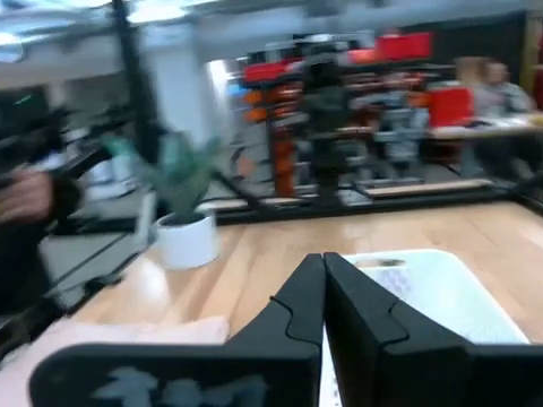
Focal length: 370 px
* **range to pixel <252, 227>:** 75cm
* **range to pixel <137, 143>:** 74cm
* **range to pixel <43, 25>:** 418cm
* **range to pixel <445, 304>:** 35cm
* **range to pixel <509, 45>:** 368cm
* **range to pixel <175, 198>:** 59cm
